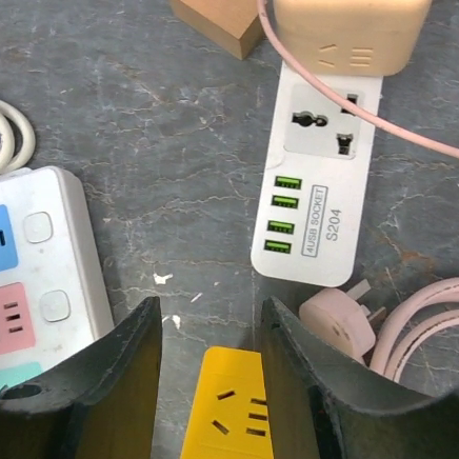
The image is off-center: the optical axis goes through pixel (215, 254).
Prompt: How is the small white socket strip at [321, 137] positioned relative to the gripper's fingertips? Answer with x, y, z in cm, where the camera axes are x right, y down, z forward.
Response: (5.2, -7.3, 6.8)

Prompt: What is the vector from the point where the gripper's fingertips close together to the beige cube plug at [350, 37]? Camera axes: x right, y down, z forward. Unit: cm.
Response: (5.4, -10.2, 2.8)

